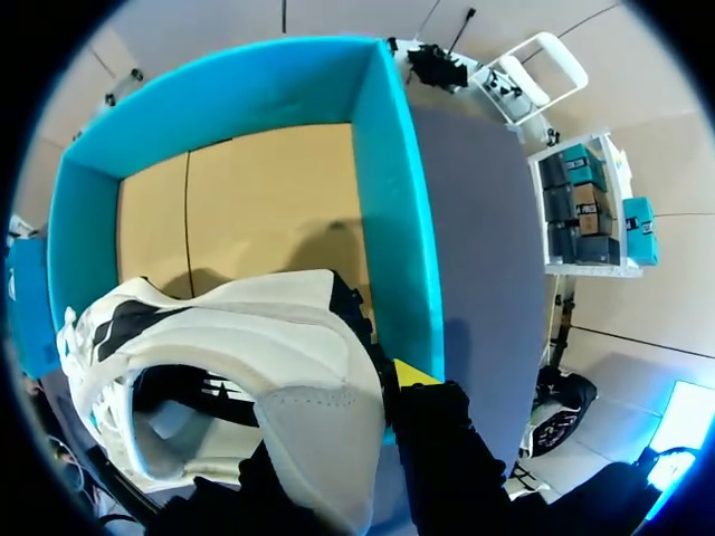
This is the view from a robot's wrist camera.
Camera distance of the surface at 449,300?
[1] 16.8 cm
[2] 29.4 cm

[2]

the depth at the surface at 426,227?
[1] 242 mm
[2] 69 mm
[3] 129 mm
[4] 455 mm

[3]

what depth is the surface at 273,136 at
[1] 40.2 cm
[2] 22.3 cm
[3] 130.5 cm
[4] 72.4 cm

[2]

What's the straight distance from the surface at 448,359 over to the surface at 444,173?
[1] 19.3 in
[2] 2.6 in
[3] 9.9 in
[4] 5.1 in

[3]

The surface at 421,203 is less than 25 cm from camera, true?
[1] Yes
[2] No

[1]

